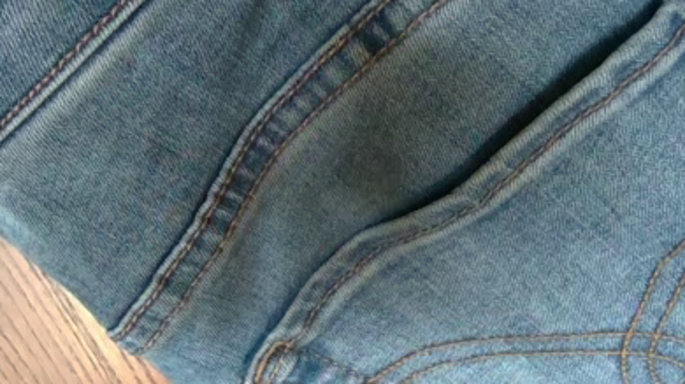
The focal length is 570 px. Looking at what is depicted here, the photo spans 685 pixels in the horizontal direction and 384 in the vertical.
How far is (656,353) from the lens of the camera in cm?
18.0

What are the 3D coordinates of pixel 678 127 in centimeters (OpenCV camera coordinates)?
(9.3, -1.8, 16.2)

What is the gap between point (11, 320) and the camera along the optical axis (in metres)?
0.19

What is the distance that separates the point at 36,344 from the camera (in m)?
0.19

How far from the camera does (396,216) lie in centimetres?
15.9

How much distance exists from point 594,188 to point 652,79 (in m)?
0.03

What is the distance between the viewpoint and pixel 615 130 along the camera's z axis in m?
0.16

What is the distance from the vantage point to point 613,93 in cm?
15.8

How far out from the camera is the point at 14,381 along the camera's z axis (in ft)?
0.63

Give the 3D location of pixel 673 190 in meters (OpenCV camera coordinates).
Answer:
(0.095, 0.000, 0.167)

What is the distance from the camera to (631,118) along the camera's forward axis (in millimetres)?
160

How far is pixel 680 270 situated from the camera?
0.17 m

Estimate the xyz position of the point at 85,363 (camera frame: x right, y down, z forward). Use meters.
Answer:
(-0.089, 0.060, 0.191)
